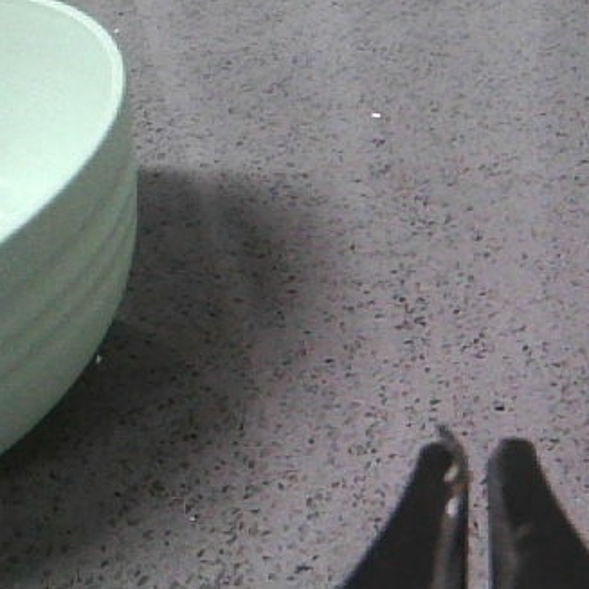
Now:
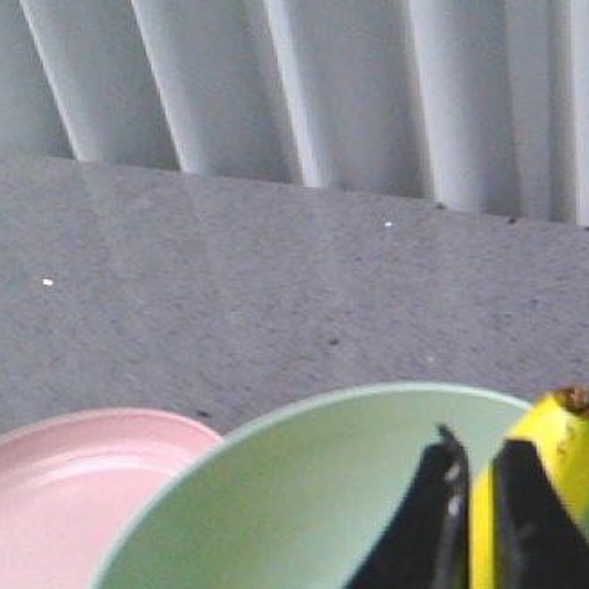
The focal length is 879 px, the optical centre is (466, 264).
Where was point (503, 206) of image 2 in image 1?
out of view
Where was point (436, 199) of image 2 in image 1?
out of view
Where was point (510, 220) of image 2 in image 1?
out of view
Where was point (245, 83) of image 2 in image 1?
out of view
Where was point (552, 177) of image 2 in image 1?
out of view
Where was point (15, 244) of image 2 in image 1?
out of view
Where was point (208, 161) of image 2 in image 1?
out of view
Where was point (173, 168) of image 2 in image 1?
out of view
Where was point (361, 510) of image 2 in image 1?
out of view
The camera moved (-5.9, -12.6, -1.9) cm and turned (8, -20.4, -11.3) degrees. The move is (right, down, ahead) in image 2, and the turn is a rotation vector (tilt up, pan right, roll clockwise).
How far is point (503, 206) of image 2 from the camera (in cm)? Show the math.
Same point in image 1: out of view, so can't triangulate
Estimated depth ≈ 75.6 cm
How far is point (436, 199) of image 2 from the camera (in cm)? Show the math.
Same point in image 1: out of view, so can't triangulate
Estimated depth ≈ 77.1 cm
